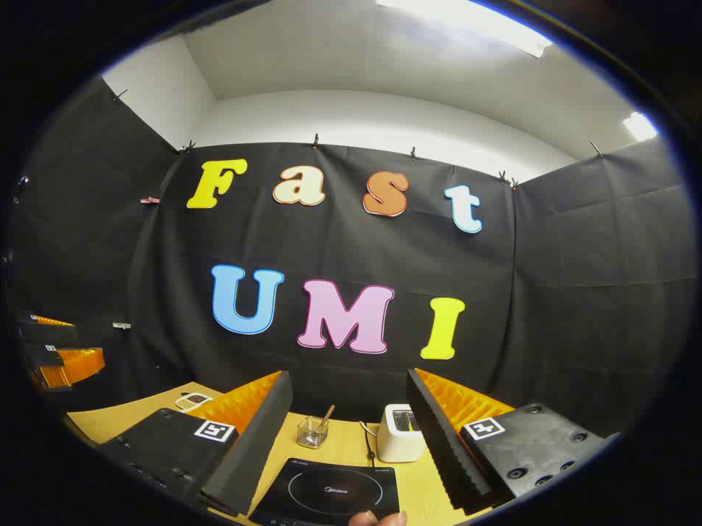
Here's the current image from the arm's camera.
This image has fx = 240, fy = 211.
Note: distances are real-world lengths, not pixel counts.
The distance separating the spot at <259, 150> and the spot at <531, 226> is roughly 1536 mm.
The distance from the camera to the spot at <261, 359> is 884 mm.
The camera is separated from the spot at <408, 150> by 1297 mm.
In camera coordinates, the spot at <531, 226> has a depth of 929 mm.
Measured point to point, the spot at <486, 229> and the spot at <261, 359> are 1270 mm apart.
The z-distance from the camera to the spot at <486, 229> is 1036 mm.
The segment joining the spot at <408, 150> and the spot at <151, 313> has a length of 1766 mm.
